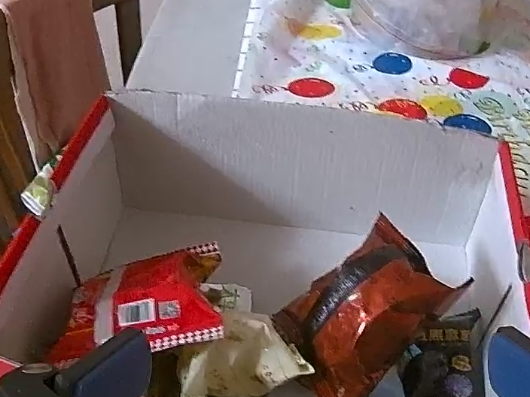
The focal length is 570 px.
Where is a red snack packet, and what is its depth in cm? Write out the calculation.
Location: (362, 314)
Edges: (317, 279), (401, 353)
Span in the image = √((401 - 317)² + (353 - 279)²) = 112 px
True span ≈ 6.1 cm
Depth = focal length · true span / span in the image = 570 · 6.1 / 112 = 31.0 cm
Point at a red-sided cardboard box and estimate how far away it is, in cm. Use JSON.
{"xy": [161, 171], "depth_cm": 41.1}
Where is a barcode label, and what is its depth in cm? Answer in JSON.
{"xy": [140, 310], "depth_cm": 28.3}
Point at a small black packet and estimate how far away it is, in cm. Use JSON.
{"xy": [441, 365], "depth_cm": 33.1}
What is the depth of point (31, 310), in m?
0.284
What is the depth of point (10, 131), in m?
0.683
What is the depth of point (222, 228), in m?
0.430
